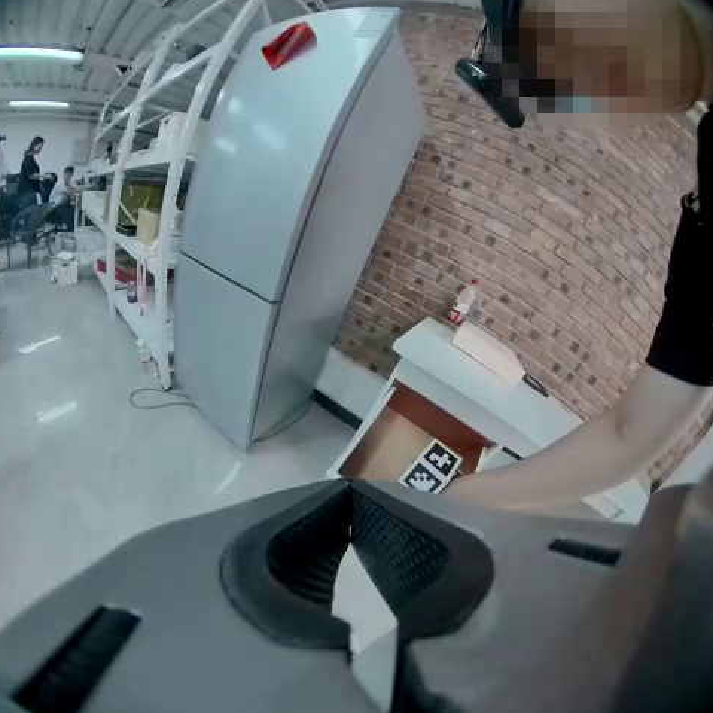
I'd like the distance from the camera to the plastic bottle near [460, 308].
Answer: 82.7cm
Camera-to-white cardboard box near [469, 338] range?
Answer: 64.9cm
